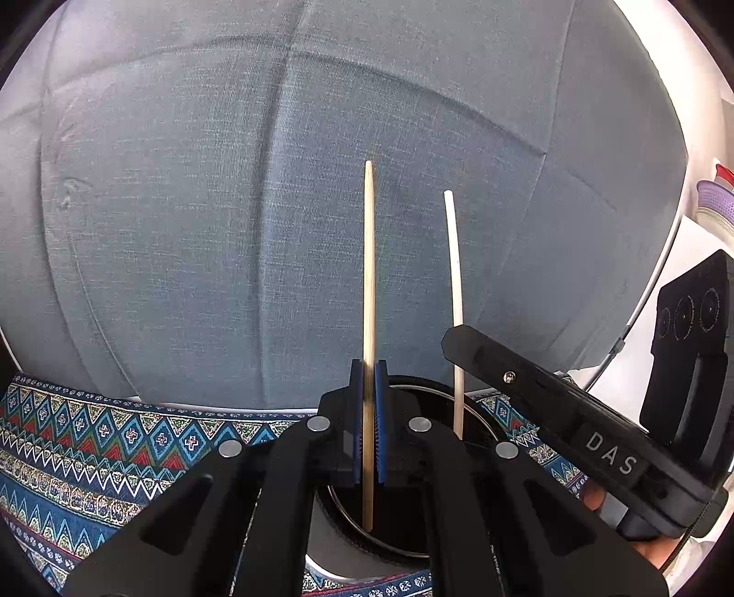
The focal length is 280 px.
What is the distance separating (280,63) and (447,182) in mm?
133

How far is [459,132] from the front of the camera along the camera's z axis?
0.158 metres

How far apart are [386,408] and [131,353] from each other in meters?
0.241

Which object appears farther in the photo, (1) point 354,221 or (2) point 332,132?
(1) point 354,221

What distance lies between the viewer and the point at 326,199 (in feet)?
0.542

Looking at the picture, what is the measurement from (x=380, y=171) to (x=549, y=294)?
10.04 inches

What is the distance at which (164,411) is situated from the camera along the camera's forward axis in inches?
8.88

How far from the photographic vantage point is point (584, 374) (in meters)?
0.498

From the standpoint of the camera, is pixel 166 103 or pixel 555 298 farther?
pixel 555 298

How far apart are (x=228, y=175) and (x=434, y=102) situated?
0.134 metres

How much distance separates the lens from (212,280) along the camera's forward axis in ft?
0.573

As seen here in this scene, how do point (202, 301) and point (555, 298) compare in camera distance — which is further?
point (555, 298)

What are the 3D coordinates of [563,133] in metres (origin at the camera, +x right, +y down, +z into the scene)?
(0.175, -0.147, 0.172)

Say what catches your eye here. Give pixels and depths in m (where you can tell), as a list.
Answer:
- wooden chopstick (368, 275)
- patterned blue cloth (92, 450)
- round metal holder (404, 527)
- grey-blue upholstered cushion (229, 206): 0.150 m
- paler chopstick (453, 285)

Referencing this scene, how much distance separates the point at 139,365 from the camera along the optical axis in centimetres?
19.7

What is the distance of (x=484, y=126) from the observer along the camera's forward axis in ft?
0.518

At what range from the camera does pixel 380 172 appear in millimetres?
163

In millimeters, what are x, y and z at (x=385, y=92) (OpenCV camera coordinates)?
(12, -122, 133)
